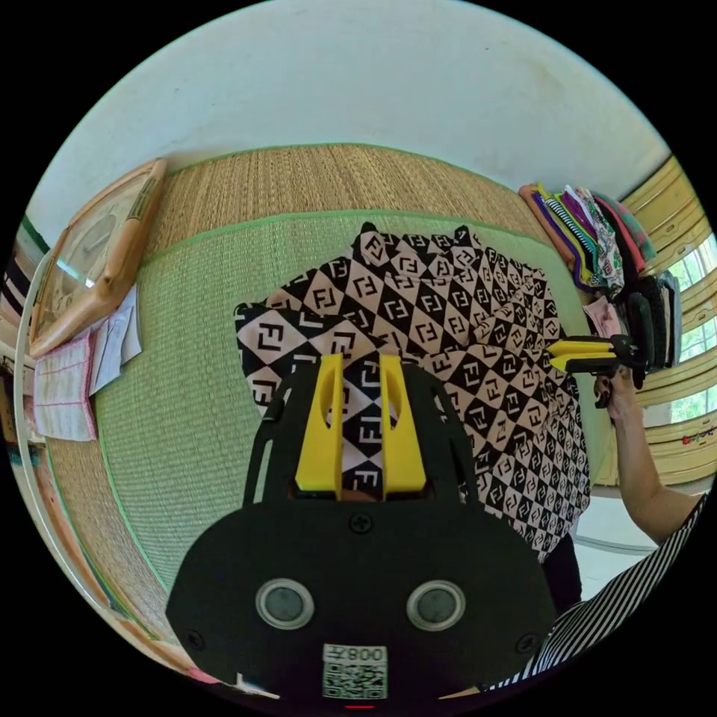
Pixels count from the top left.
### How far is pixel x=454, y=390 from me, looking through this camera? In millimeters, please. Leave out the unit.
219

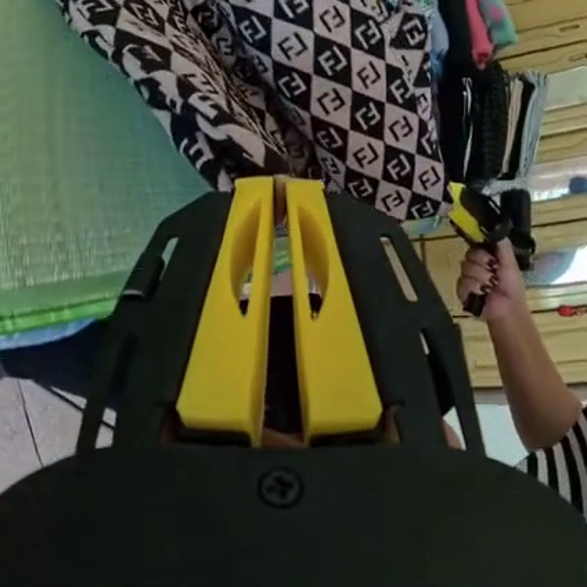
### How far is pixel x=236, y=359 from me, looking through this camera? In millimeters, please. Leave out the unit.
76

